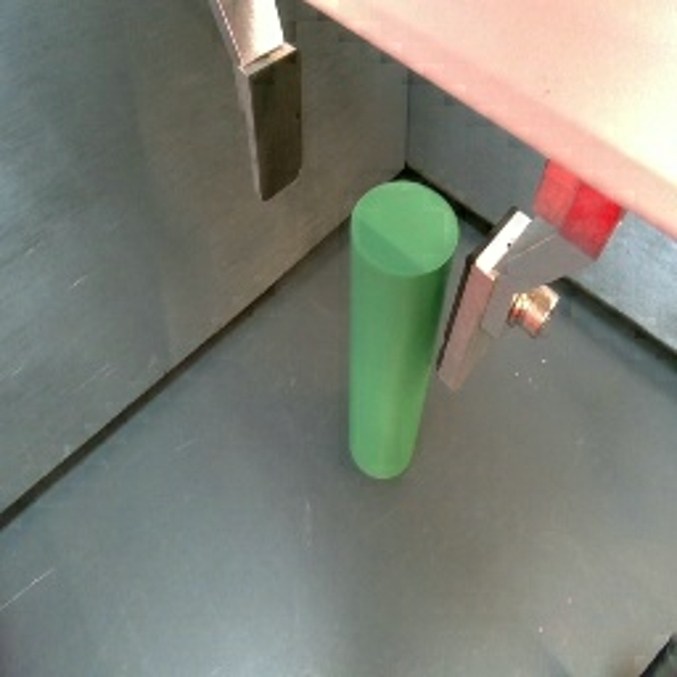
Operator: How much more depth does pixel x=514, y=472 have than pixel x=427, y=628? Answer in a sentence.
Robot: The camera's distance to pixel x=514, y=472 is greater than its distance to pixel x=427, y=628 by 3.0 centimetres.
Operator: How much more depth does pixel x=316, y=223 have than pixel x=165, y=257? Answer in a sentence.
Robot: The camera's distance to pixel x=316, y=223 is greater than its distance to pixel x=165, y=257 by 4.5 centimetres.
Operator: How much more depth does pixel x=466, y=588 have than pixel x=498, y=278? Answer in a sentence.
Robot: The camera's distance to pixel x=466, y=588 is greater than its distance to pixel x=498, y=278 by 6.4 centimetres.
